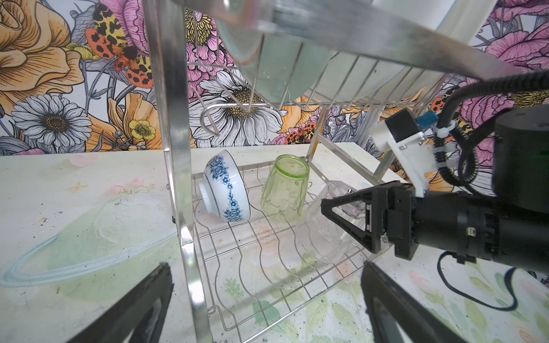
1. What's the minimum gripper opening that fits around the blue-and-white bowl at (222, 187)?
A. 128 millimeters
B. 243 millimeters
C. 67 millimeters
C
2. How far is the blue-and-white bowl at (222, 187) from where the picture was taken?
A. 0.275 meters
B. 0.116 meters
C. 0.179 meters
A
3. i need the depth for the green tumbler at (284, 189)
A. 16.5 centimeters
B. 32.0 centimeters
B
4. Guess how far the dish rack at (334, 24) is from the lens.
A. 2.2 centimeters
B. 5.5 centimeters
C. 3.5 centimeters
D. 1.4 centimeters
B
